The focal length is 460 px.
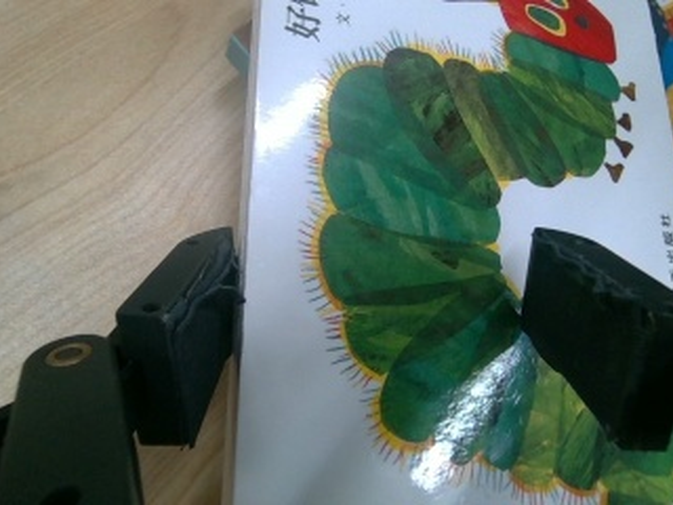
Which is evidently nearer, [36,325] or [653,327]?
[653,327]

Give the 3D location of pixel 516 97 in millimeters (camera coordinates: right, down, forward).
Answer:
(48, -41, 121)

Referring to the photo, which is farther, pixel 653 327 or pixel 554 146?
pixel 554 146

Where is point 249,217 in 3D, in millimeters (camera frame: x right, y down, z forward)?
(-16, -7, 86)

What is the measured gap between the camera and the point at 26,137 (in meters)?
0.119

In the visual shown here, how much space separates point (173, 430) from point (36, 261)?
0.071 meters

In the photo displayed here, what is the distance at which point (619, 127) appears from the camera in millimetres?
139

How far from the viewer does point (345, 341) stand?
3.33 inches

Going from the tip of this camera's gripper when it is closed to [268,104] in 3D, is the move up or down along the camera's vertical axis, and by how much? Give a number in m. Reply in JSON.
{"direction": "up", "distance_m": 0.032}

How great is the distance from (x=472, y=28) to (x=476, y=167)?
0.045 m

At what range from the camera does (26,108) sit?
0.394 feet

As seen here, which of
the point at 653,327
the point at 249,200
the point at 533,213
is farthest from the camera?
the point at 533,213

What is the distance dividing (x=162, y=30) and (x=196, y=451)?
0.121m

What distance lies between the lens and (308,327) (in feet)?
0.274

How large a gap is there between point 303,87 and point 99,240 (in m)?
0.068

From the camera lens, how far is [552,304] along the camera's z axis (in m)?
0.084

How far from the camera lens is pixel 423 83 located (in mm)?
107

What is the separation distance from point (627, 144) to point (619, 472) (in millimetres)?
96

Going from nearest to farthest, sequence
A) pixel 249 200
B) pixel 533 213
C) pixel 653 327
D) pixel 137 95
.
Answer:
pixel 653 327
pixel 249 200
pixel 533 213
pixel 137 95

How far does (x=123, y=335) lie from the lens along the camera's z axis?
6.6 centimetres

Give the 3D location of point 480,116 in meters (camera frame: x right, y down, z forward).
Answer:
(0.035, -0.033, 0.112)

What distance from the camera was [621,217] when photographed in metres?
0.125

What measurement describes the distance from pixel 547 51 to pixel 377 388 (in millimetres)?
112

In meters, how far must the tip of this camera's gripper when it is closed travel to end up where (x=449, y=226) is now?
0.022

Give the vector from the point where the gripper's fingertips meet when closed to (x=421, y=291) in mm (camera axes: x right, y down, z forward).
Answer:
(7, 6, -21)

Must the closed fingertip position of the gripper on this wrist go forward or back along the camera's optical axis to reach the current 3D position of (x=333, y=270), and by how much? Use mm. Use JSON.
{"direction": "back", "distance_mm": 24}

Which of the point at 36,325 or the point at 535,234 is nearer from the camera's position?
the point at 535,234
